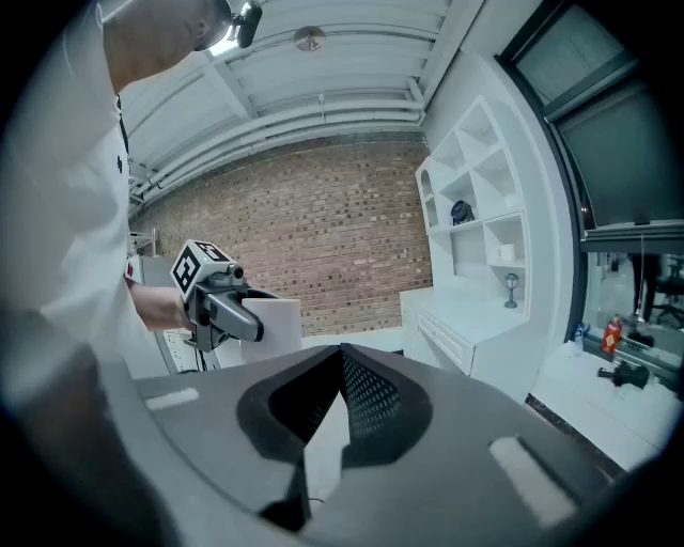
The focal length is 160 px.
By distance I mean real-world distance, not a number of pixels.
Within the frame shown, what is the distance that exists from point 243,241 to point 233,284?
68.27 inches

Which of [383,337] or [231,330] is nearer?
[231,330]

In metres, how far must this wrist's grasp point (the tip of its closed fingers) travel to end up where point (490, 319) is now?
0.91

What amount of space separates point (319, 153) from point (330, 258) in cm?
117.3

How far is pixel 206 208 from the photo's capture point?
163.8 centimetres

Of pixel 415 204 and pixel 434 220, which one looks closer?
pixel 434 220

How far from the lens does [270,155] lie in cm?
156.6

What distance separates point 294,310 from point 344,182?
5.491 ft

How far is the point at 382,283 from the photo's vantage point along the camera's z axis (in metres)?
1.61

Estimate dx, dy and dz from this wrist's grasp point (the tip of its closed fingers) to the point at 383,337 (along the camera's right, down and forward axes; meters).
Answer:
(0.441, 0.677, 1.503)

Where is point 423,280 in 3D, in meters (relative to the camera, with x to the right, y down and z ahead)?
(0.859, 0.129, 1.596)

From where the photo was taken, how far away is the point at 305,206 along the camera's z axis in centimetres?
159.0

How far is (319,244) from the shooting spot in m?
1.61

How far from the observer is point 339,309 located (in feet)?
5.38

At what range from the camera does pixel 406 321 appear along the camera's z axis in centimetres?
133.3

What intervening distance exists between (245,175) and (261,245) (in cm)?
88.9

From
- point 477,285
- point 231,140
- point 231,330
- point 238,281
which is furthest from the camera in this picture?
point 231,140

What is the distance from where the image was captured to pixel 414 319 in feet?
3.79

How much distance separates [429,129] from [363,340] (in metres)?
2.49

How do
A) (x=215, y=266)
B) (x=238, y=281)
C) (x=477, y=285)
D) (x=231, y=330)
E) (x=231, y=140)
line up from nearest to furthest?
(x=231, y=330) → (x=215, y=266) → (x=238, y=281) → (x=477, y=285) → (x=231, y=140)

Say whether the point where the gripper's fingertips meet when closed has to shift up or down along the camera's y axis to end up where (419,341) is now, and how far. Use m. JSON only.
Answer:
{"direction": "down", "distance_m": 0.508}

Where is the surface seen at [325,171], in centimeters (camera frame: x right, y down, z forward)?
(-17.8, -102.9, 156.3)

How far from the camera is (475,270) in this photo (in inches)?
46.04

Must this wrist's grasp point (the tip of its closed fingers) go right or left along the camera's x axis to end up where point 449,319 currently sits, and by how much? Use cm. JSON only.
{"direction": "right", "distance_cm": 57.7}

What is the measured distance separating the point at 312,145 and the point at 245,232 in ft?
4.05

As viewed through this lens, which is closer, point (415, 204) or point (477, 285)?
point (477, 285)

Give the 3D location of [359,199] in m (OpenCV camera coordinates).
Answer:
(0.178, -0.706, 1.572)
